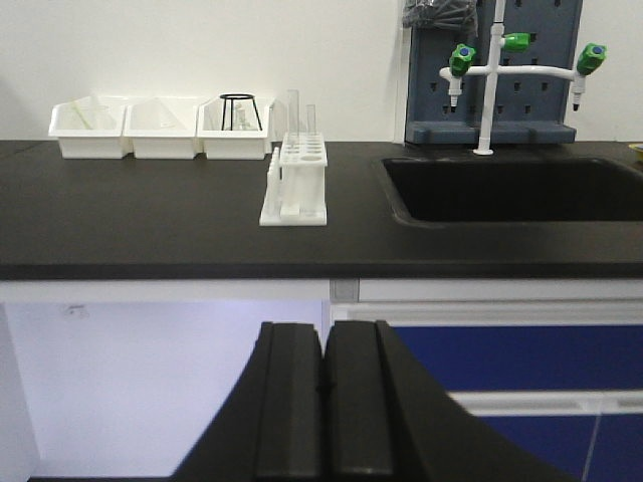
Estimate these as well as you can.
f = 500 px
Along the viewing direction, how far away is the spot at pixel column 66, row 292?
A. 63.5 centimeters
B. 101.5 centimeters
A

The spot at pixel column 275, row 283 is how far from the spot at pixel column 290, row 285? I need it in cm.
1.9 centimeters.

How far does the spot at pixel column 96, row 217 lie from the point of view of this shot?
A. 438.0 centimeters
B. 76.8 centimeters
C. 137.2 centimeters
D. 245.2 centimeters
B

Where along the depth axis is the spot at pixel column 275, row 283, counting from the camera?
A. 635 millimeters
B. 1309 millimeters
A

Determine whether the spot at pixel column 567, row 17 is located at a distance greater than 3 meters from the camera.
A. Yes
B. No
B

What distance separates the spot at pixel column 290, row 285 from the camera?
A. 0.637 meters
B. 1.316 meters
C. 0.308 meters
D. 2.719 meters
A

